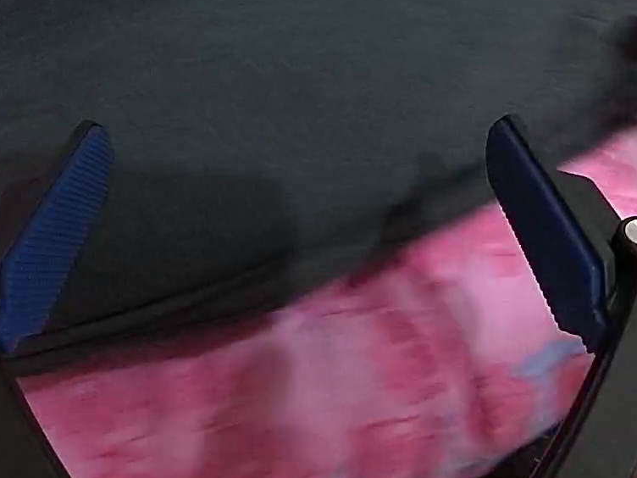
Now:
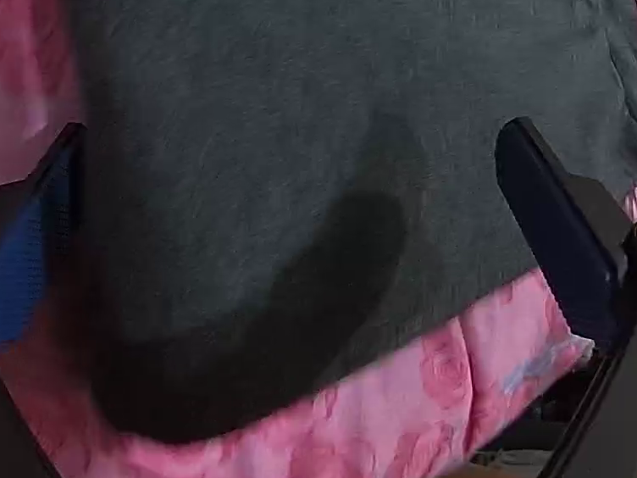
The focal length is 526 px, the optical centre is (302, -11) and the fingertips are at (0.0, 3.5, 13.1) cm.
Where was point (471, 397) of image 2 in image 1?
[466, 382]
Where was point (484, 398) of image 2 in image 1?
[489, 384]
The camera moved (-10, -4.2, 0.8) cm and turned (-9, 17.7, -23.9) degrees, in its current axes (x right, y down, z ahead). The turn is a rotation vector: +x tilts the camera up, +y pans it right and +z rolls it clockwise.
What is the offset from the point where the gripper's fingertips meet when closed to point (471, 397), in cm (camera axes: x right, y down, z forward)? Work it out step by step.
In image 1: (466, 382)
Lens distortion: too large to triangulate
Depth by eye ≈ 13.7 cm
Right of the camera ≈ 6.0 cm
Down from the camera ≈ 14.4 cm
Offset = (right, down, depth) - fingertips = (6.0, 14.4, 13.7) - (0.0, 3.5, 13.1) = (6.0, 10.9, 0.6) cm
Between the fingers? no
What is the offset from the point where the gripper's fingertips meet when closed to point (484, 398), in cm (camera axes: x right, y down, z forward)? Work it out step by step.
In image 1: (489, 384)
Lens distortion: too large to triangulate
Depth by eye ≈ 14.0 cm
Right of the camera ≈ 6.7 cm
Down from the camera ≈ 15.0 cm
Offset = (right, down, depth) - fingertips = (6.7, 15.0, 14.0) - (0.0, 3.5, 13.1) = (6.7, 11.5, 0.9) cm
Between the fingers? no
